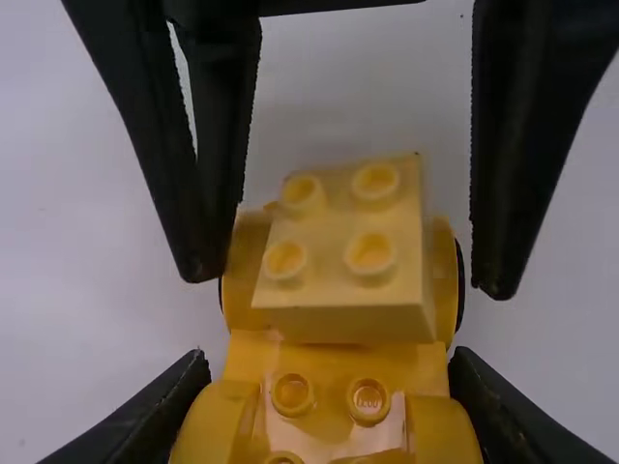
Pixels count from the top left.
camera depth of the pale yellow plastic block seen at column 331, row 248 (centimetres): 8
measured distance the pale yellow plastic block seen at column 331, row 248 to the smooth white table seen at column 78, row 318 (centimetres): 10
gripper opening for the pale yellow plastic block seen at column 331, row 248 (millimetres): 32
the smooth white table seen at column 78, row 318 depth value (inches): 5
